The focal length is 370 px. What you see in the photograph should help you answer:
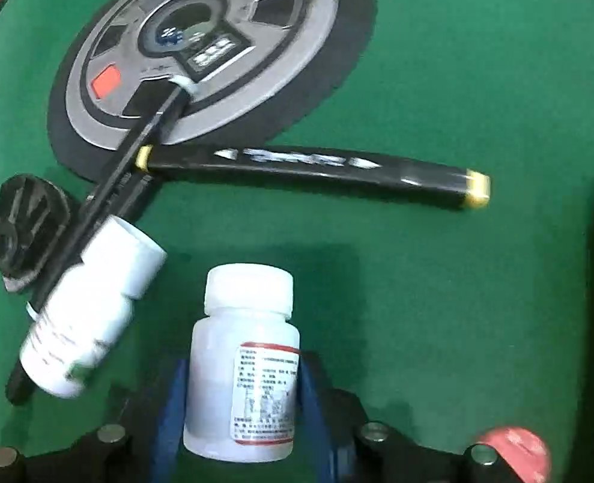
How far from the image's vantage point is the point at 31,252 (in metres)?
0.15

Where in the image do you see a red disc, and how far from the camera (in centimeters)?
(512, 453), 10.3 centimeters

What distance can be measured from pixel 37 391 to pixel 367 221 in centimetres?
19.1

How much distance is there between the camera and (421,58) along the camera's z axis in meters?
0.16

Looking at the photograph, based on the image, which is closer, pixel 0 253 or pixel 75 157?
pixel 0 253

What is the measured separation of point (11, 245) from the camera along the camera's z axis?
0.15m

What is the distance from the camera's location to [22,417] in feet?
0.50

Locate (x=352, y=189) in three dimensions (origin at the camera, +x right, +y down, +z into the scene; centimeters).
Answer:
(2.2, -2.0, 14.2)

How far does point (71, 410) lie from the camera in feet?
0.48

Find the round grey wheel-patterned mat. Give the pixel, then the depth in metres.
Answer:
(208,38), 0.188 metres

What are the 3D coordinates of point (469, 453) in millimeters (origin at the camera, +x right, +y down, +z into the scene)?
(44, 49, 72)

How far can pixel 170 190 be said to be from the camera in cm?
16.6

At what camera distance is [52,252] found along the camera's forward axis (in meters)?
0.16

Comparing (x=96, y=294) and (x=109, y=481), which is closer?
(x=109, y=481)

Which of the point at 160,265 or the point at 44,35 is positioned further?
the point at 44,35

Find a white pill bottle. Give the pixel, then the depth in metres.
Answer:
(242,369), 0.097 metres

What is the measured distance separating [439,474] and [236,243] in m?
0.12

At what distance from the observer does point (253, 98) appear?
0.17 meters

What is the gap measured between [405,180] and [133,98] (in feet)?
0.52

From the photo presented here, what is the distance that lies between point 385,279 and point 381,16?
139 millimetres
